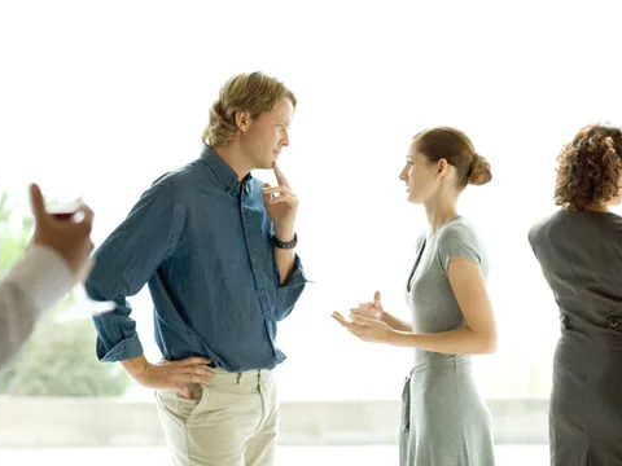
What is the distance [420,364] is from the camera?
2.54m

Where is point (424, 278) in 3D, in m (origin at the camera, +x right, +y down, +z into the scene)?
(0.32, 0.13, 2.51)

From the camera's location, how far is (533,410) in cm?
468

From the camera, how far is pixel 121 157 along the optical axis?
14.7 ft

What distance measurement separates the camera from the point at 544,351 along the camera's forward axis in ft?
15.5

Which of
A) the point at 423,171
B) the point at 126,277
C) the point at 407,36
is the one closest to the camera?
the point at 126,277

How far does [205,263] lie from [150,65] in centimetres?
245

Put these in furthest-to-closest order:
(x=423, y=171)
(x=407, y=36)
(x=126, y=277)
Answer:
1. (x=407, y=36)
2. (x=423, y=171)
3. (x=126, y=277)

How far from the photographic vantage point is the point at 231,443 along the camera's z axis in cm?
216

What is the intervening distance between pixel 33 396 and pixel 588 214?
129 inches

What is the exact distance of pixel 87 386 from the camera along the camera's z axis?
477 centimetres

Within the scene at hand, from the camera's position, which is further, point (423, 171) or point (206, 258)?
point (423, 171)

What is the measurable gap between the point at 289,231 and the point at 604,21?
280 cm

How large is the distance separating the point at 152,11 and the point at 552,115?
6.66 ft

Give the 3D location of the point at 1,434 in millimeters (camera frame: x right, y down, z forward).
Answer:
(-1665, 1086, 4750)

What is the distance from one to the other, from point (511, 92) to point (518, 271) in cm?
91

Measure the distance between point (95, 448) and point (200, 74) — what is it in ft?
6.75

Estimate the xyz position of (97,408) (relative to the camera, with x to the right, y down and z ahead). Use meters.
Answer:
(-1.15, 0.94, 4.76)

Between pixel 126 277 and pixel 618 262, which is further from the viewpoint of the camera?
pixel 618 262

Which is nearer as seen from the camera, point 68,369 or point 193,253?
point 193,253

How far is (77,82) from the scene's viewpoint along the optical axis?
174 inches

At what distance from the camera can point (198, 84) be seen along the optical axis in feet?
14.4

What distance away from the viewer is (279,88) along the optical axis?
2.31 meters
